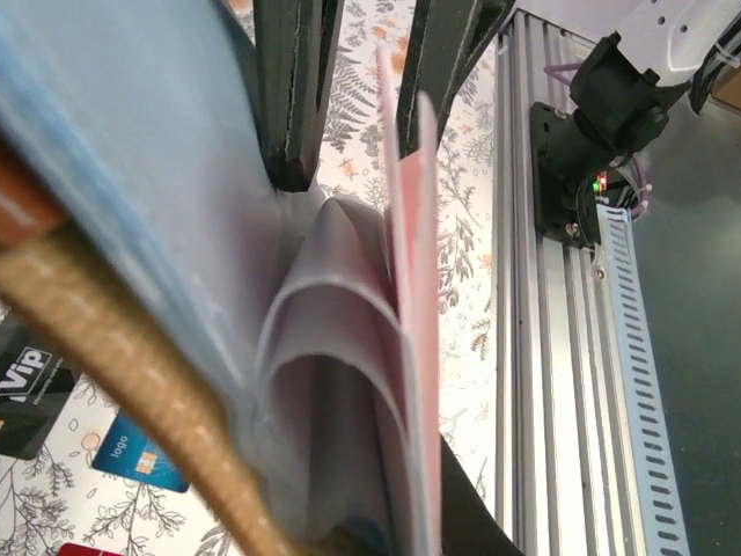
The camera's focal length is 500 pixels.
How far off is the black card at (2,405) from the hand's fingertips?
About 28.2 cm.
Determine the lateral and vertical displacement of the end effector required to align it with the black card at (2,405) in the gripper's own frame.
Left: 21.7 cm, down: 10.9 cm.
